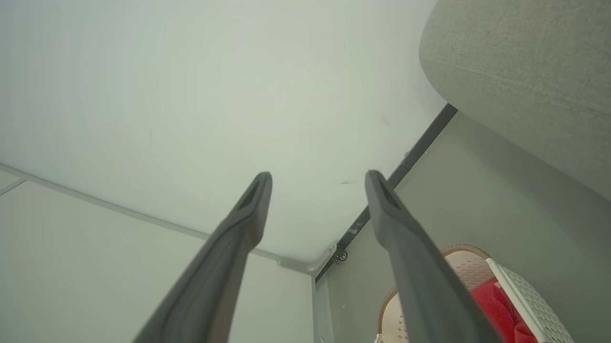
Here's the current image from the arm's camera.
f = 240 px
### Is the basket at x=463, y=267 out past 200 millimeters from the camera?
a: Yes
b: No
a

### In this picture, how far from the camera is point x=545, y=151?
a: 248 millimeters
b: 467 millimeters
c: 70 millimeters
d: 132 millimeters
a

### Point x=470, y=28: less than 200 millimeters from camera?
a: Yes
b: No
b

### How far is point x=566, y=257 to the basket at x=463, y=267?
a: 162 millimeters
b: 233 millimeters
a

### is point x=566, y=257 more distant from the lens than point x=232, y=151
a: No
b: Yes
a

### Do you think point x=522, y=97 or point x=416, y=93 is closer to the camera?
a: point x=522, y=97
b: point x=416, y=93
a

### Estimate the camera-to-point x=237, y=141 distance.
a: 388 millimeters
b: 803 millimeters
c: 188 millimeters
b

